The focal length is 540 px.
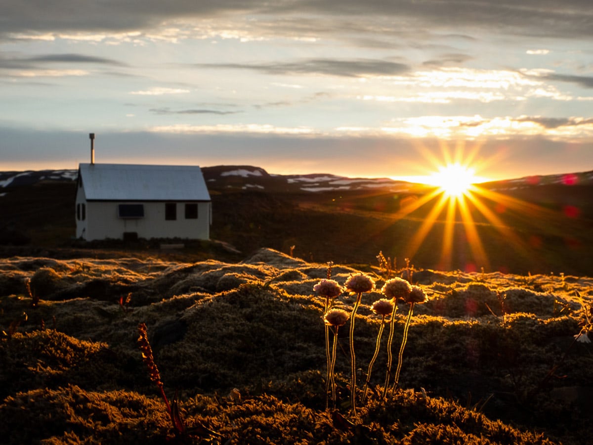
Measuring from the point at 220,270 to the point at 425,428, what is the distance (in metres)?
10.1

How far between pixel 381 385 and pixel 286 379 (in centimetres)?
109

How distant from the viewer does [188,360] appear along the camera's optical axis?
22.7ft

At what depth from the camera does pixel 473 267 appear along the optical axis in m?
31.3

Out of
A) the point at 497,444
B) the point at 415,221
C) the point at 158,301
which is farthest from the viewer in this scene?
the point at 415,221

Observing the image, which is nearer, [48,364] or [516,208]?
[48,364]

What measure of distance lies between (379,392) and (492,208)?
6898 centimetres

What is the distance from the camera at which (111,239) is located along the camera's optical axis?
36.3m

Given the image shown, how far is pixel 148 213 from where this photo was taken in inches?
1470

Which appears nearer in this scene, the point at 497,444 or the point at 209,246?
the point at 497,444

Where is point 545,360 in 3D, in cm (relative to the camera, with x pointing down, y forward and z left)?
(172, 672, -311)

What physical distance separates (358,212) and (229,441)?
54738 mm

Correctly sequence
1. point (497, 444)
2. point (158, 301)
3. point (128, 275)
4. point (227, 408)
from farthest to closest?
point (128, 275)
point (158, 301)
point (227, 408)
point (497, 444)

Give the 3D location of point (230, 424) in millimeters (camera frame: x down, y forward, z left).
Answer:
(1746, 4645, 571)

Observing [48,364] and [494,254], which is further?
[494,254]

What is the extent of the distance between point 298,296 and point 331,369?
4170 millimetres

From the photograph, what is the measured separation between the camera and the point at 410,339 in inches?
295

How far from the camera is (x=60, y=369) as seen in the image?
6172 millimetres

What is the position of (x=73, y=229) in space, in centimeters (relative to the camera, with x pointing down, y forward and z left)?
(60, 4859, 2020)

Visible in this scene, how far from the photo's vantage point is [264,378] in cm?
630

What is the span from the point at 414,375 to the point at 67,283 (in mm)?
11406

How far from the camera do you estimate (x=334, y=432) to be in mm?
4309

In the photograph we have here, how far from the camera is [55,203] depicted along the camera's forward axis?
76.7 m
